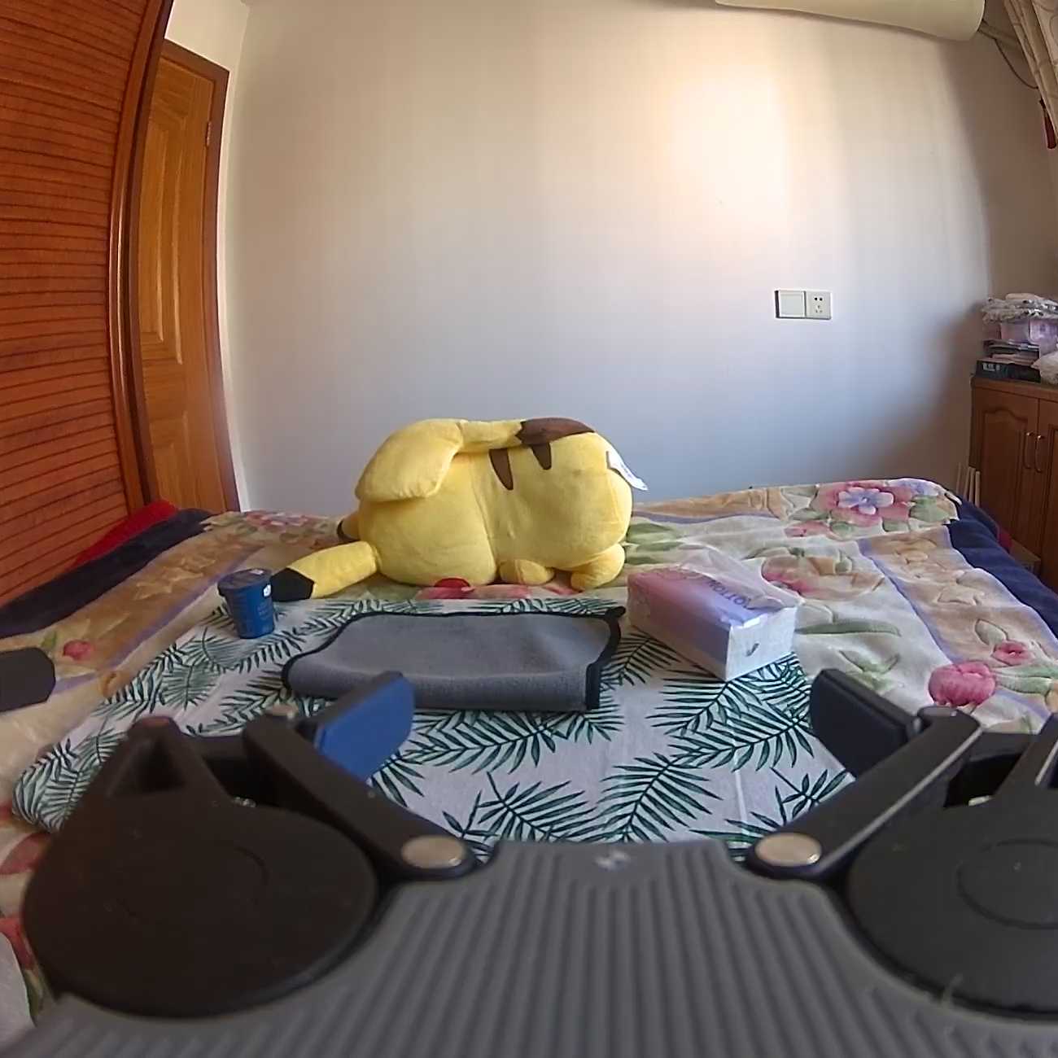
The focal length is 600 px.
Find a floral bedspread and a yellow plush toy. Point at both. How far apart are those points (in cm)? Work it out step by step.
Floral bedspread: pixel (676, 747), depth ≈ 42.2 cm
Yellow plush toy: pixel (518, 501), depth ≈ 77.8 cm
Offset across the image ≈ 26.2 cm
Depth offset = 77.8 - 42.2 = 35.6 cm
Straight-line distance = sqrt(offset across the image^2 + depth offset^2) = sqrt(26.2^2 + 35.6^2) = 44.2 cm
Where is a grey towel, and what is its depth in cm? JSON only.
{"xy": [522, 662], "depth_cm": 52.3}
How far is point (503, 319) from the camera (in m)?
1.703
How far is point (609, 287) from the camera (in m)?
1.661
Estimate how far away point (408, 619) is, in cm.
62.8
